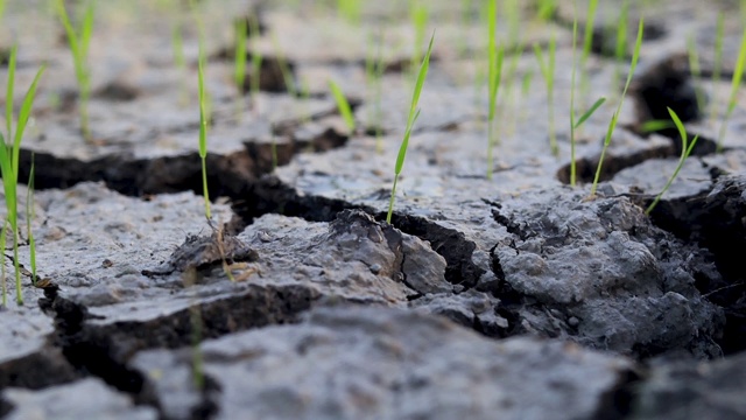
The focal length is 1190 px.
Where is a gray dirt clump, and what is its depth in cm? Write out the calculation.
Location: (602, 275)
Edges: (494, 215), (720, 324)
Apparent size = √((720 − 494)² + (324 − 215)²) = 251 px
True size ≈ 9.5 cm
Distance from the camera = focal length × true size ÷ apparent size = 1190 × 9.5 ÷ 251 = 45.0 cm
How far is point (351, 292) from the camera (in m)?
0.421
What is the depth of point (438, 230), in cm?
47.6
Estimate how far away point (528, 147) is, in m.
0.584
